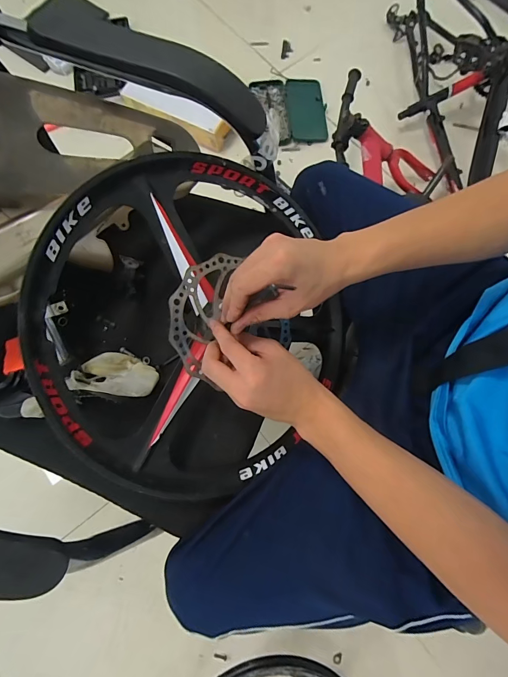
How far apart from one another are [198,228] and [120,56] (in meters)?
0.21

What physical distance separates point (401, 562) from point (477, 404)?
0.586ft

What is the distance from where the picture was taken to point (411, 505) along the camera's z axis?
28.9cm

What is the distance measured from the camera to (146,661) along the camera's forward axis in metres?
0.76

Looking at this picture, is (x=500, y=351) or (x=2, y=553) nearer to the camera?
(x=2, y=553)

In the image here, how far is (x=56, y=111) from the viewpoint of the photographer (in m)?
0.40

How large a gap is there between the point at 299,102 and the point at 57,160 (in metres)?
1.03

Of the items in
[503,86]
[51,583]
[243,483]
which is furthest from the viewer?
[503,86]

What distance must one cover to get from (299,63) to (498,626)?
4.910ft

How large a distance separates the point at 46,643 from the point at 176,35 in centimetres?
180.3

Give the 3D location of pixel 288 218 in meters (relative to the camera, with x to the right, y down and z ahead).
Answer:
(0.050, -0.173, 0.498)

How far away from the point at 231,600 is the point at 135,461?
0.18m

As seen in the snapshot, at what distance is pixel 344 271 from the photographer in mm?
324

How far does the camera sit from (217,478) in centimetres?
43.1

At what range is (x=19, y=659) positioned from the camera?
725mm

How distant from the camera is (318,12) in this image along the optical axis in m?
1.26

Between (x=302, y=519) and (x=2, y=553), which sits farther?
(x=302, y=519)

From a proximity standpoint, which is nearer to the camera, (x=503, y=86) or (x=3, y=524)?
(x=3, y=524)

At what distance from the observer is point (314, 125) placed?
3.705 feet

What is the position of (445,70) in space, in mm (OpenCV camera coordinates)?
(620, -865, 1123)

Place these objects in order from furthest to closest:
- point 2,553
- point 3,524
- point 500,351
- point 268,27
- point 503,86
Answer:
point 268,27 → point 503,86 → point 3,524 → point 500,351 → point 2,553

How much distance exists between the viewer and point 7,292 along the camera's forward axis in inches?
16.09

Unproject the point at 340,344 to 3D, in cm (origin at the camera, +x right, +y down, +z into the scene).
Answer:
(13.4, 1.0, 53.6)
